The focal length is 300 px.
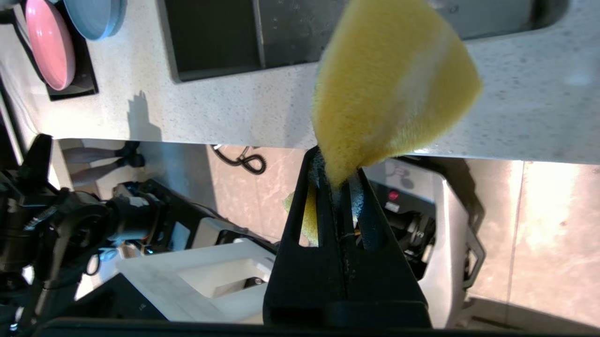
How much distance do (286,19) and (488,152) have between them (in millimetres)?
476

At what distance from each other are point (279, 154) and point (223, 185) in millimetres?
539

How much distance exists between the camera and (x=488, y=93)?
0.828 feet

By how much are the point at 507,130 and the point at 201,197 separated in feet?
6.707

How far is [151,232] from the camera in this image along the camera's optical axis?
624mm

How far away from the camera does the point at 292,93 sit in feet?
1.203

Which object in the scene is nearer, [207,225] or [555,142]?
[555,142]

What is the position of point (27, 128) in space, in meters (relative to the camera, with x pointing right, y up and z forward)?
(-0.979, 0.149, 1.064)

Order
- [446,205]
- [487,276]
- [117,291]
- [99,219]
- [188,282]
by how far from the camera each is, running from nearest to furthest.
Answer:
[117,291] < [188,282] < [99,219] < [446,205] < [487,276]

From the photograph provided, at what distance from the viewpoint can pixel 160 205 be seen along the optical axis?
0.629 metres

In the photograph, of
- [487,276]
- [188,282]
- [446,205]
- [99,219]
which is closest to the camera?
[188,282]

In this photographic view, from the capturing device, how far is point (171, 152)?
7.205 feet

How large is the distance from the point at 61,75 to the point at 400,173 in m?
0.954

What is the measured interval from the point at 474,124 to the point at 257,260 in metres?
0.352

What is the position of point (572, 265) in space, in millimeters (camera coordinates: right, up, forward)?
(893, -314, 976)

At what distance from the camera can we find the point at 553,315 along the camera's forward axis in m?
1.037

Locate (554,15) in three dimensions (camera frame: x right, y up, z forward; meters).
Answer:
(0.196, 0.120, 0.229)

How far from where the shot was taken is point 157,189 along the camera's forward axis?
26.17 inches

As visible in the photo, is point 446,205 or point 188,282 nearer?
point 188,282

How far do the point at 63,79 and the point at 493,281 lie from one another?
148.6cm

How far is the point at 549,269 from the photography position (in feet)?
3.326

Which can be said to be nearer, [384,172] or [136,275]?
[136,275]

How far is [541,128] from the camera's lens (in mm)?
238
